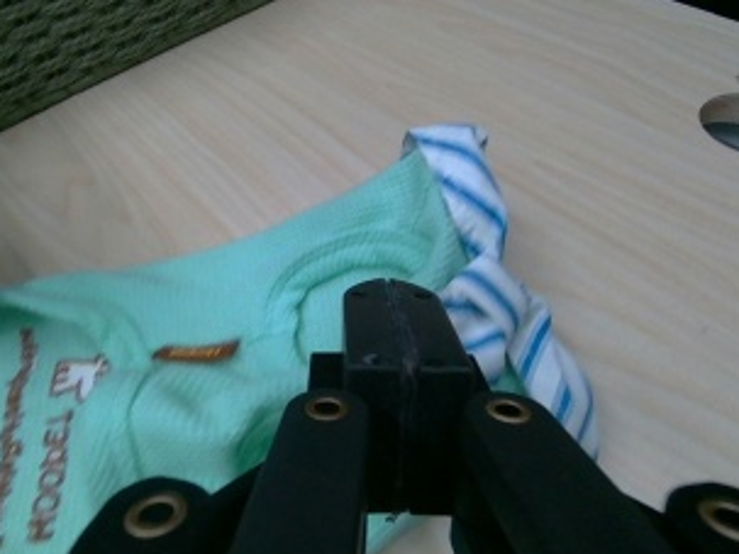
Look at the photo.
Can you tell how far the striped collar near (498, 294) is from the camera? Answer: 6.8 inches
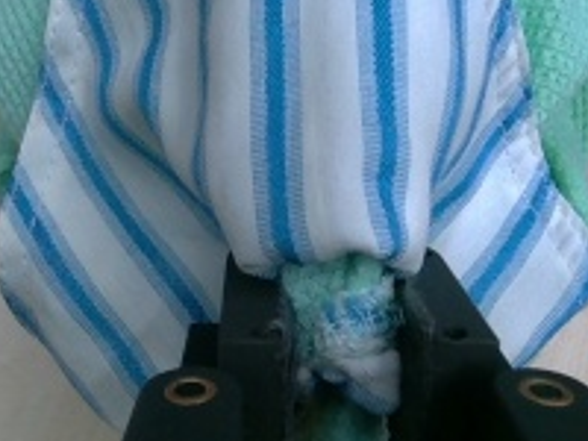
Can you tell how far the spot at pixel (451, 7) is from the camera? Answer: 3.4 inches
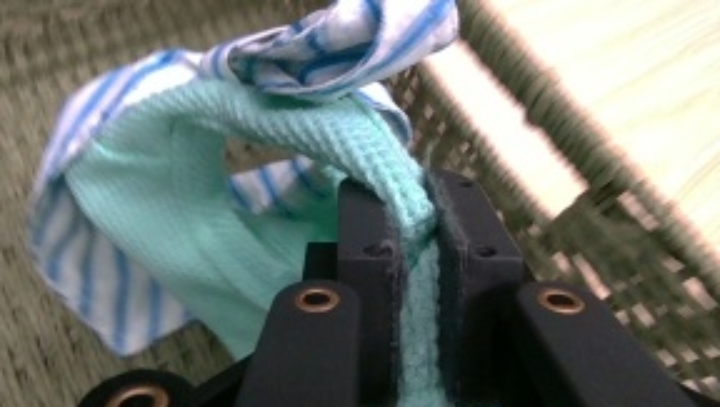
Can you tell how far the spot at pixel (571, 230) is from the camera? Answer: 7.1 inches
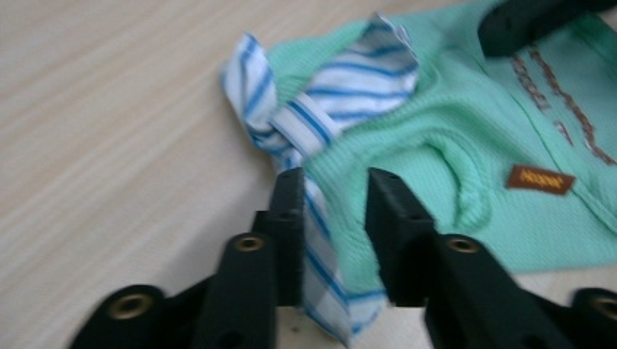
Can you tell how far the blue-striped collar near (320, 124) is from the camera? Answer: 4.8 inches
